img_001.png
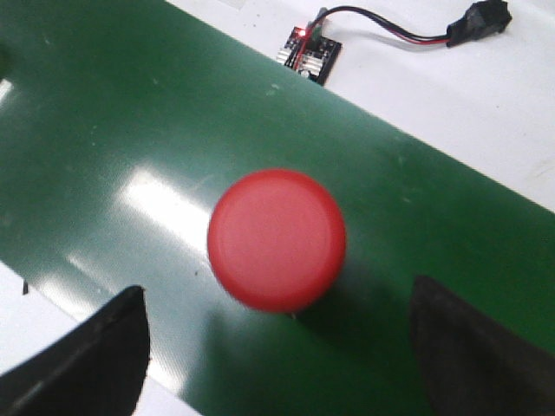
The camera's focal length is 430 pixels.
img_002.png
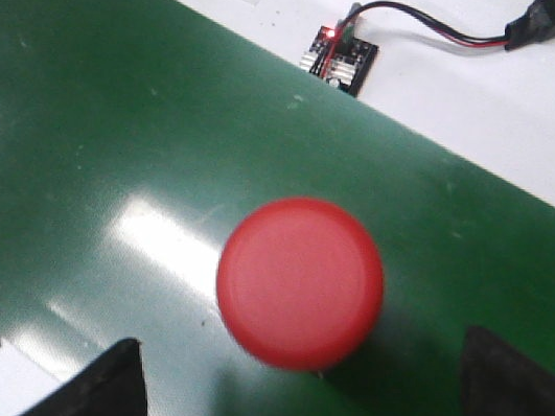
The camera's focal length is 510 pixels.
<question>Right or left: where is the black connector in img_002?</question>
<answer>right</answer>
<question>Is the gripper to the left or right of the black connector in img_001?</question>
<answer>left</answer>
